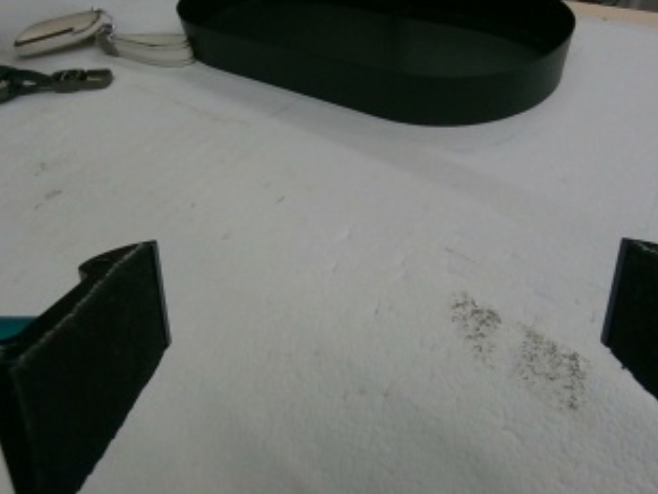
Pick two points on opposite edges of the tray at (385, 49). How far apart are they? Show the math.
Physical size: about 24.8 cm
Edge pixels: (194, 55), (565, 55)
Size in the image = 565 - 194 = 371 px
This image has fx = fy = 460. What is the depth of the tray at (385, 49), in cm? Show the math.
Depth = focal length * physical size / size in the image = 460 * 24.8 / 371 = 30.7 cm
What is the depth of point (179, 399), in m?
0.157
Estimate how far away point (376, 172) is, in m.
0.235
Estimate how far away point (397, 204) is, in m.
0.217
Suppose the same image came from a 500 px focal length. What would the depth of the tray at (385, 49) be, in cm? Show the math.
Depth = focal length * physical size / size in the image = 500 * 24.8 / 371 = 33.4 cm
